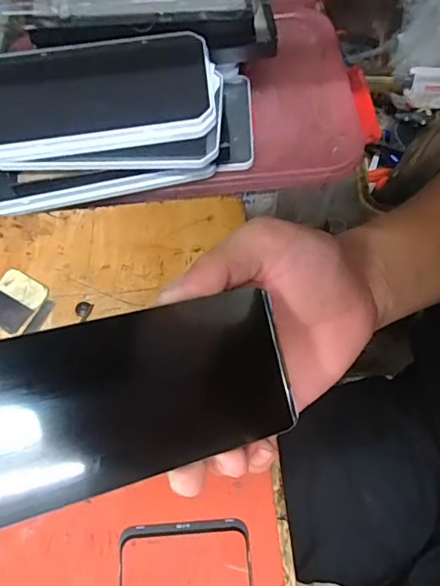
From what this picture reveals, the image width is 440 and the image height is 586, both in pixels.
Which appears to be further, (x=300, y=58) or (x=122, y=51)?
(x=300, y=58)

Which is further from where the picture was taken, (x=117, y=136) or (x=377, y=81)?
(x=377, y=81)

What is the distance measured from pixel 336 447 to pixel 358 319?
0.549 ft

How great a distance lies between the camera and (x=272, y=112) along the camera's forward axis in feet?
1.512

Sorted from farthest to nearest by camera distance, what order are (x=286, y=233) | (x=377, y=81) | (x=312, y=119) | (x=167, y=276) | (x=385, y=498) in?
(x=377, y=81)
(x=312, y=119)
(x=385, y=498)
(x=167, y=276)
(x=286, y=233)

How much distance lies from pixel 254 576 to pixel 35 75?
39.4 centimetres

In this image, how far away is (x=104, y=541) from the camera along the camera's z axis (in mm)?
265

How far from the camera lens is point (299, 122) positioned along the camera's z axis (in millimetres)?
457

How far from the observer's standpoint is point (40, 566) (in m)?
0.259

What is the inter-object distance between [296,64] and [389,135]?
173 mm

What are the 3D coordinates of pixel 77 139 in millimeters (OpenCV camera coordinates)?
(-103, -110, 367)

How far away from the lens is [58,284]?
1.127ft

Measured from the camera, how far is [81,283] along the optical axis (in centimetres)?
34.5

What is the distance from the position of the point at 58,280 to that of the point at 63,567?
0.185 m

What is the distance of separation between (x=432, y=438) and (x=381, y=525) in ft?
0.270

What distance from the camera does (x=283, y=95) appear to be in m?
0.471

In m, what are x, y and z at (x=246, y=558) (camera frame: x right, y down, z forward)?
(0.015, 0.145, 0.254)

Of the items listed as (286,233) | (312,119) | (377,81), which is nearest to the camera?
(286,233)

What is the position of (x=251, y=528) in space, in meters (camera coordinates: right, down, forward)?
(0.017, 0.133, 0.264)

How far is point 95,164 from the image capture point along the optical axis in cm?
37.7

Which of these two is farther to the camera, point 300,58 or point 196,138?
point 300,58

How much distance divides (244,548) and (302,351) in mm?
114

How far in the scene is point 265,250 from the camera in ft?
0.786
